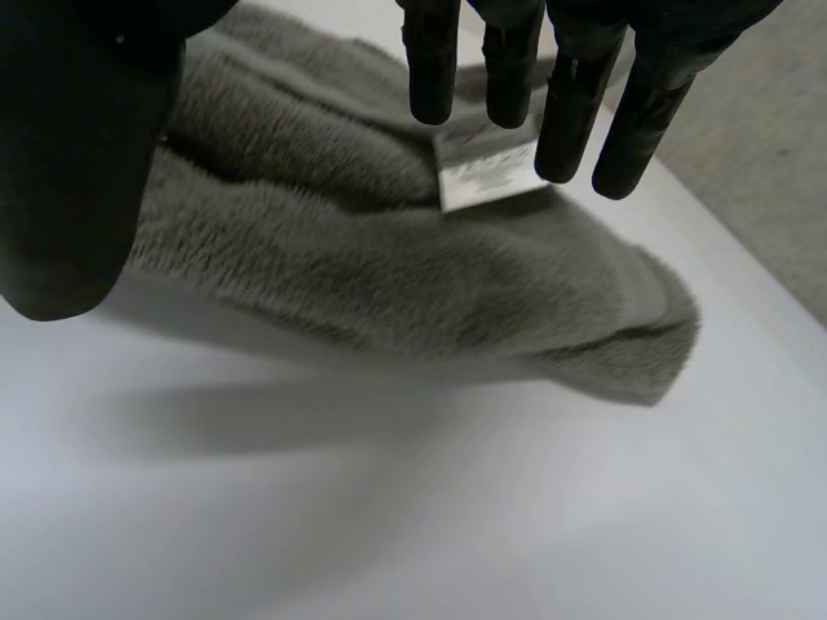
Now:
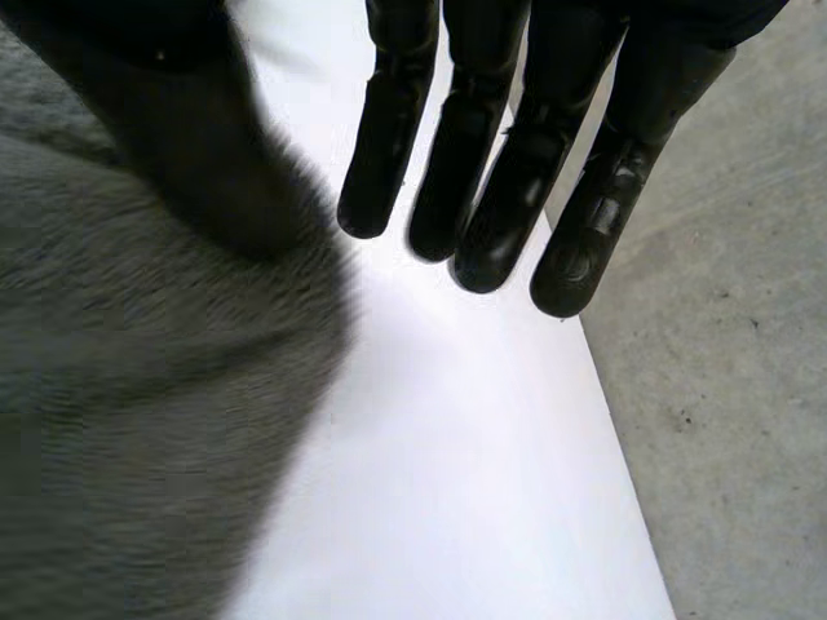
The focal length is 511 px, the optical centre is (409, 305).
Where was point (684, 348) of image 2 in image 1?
out of view
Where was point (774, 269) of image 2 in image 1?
out of view
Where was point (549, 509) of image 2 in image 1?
out of view
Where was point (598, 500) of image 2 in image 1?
out of view
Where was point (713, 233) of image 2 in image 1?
out of view
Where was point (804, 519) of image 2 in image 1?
out of view
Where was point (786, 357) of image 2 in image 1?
out of view
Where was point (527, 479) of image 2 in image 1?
out of view
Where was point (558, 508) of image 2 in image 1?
out of view
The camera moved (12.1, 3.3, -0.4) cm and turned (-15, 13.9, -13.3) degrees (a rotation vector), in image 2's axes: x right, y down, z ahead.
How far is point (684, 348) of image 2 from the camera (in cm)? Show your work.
Match in image 1: out of view, so can't triangulate
Depth ~ 53.7 cm
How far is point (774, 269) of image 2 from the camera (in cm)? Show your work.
Match in image 1: out of view, so can't triangulate
Depth ~ 48.7 cm
